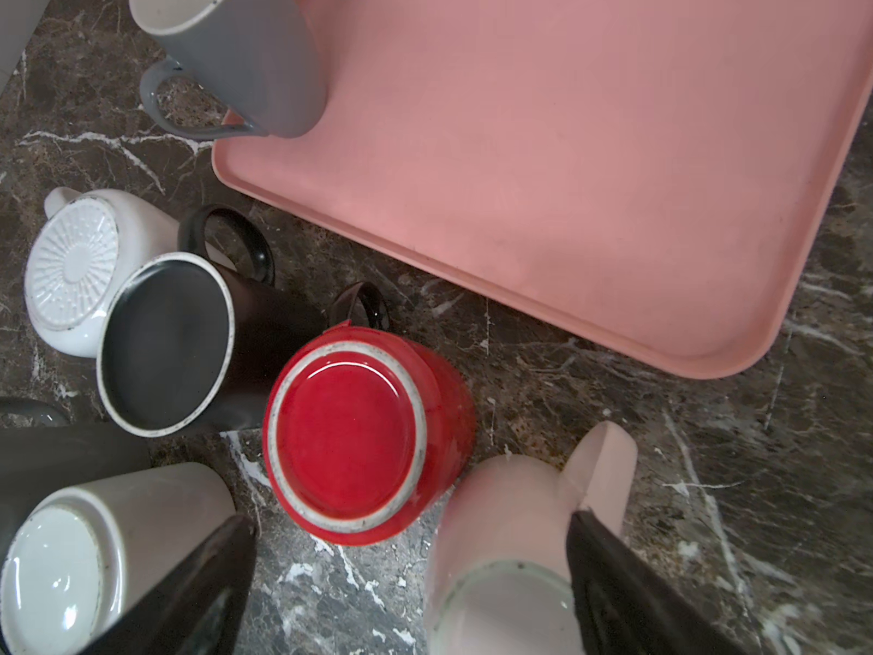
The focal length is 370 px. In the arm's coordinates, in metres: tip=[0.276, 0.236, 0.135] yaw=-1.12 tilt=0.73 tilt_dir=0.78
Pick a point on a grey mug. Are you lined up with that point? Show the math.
Grey mug: at (240, 46)
Going straight down, the gripper lands at: (446, 494)
Error right in the image ≈ -0.109 m
Error up in the image ≈ 0.211 m
Image right, in the arm's axes = (cos(yaw), sin(yaw)) = (cos(-1.12), sin(-1.12)) = (0.436, -0.900)
Image up, in the arm's axes = (-sin(yaw), cos(yaw)) = (0.900, 0.436)
Move = error right × image right + error up × image up = -0.109 × (0.436, -0.900) + 0.211 × (0.900, 0.436) = (0.142, 0.190) m
Target = tip + move = (0.276, 0.236) + (0.142, 0.190) = (0.418, 0.426) m
Length of the move = √(0.142² + 0.190²) = 0.237 m
Lined up (within 0.02 m)? 0.237 ≥ 0.02, so no
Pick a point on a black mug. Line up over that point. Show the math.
Black mug: at (204, 331)
Going straight down, the gripper lands at: (446, 494)
Error right in the image ≈ -0.104 m
Error up in the image ≈ 0.060 m
Image right, in the arm's axes = (cos(yaw), sin(yaw)) = (cos(-1.12), sin(-1.12)) = (0.436, -0.900)
Image up, in the arm's axes = (-sin(yaw), cos(yaw)) = (0.900, 0.436)
Move = error right × image right + error up × image up = -0.104 × (0.436, -0.900) + 0.060 × (0.900, 0.436) = (0.009, 0.120) m
Target = tip + move = (0.276, 0.236) + (0.009, 0.120) = (0.285, 0.356) m
Length of the move = √(0.009² + 0.120²) = 0.120 m
Already lined up (within 0.02 m)? 0.120 ≥ 0.02, so no
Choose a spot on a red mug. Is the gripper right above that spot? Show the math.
Red mug: at (371, 408)
Going straight down, the gripper lands at: (446, 494)
Error right in the image ≈ -0.028 m
Error up in the image ≈ 0.030 m
Image right, in the arm's axes = (cos(yaw), sin(yaw)) = (cos(-1.12), sin(-1.12)) = (0.436, -0.900)
Image up, in the arm's axes = (-sin(yaw), cos(yaw)) = (0.900, 0.436)
Move = error right × image right + error up × image up = -0.028 × (0.436, -0.900) + 0.030 × (0.900, 0.436) = (0.015, 0.038) m
Target = tip + move = (0.276, 0.236) + (0.015, 0.038) = (0.291, 0.274) m
Length of the move = √(0.015² + 0.038²) = 0.041 m
Lined up (within 0.02 m)? 0.041 ≥ 0.02, so no
